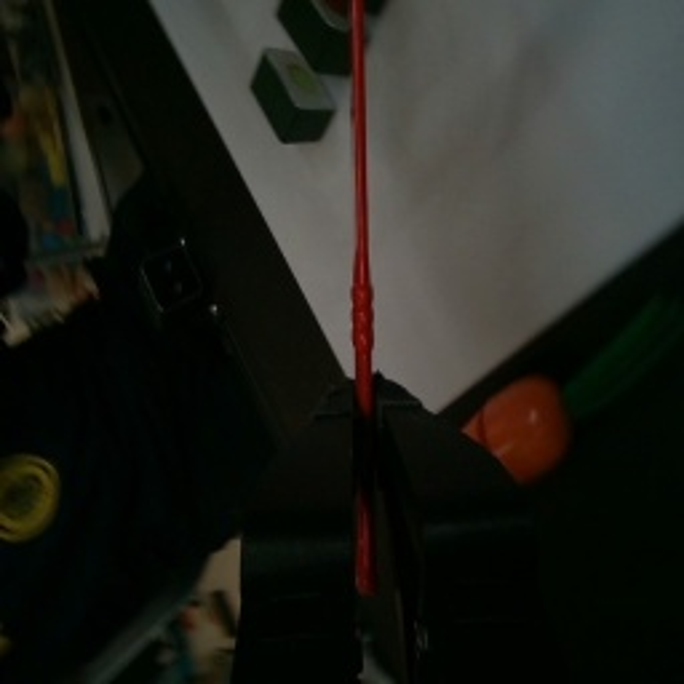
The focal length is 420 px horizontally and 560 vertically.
Q: How far would I have to move to get from the surface at (463,455) to the white board at (508,188) in a straight line? (in cm) Return JSON.
A: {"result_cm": 14.1}
Q: Is it more than 30 cm from the camera to the white board at (508,188)? Return JSON.
A: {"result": false}
Q: What distance separates the surface at (463,455) from the camera? (in cm) Return JSON.
A: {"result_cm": 8.7}
Q: The surface at (527,316) and the surface at (639,241): distance? (in cm) Return JSON.
A: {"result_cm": 5.6}
Q: Is the surface at (386,22) nearer to the point the photo was taken from than the surface at (268,33)? Return JSON.
A: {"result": true}
Q: In terms of distance from the camera, by what margin does the surface at (191,41) exceed the surface at (527,316)? (in cm) Return JSON.
A: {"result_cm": 8.5}
Q: The surface at (639,241) and the surface at (332,97): which is further from the camera? Return JSON.
A: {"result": "surface at (332,97)"}
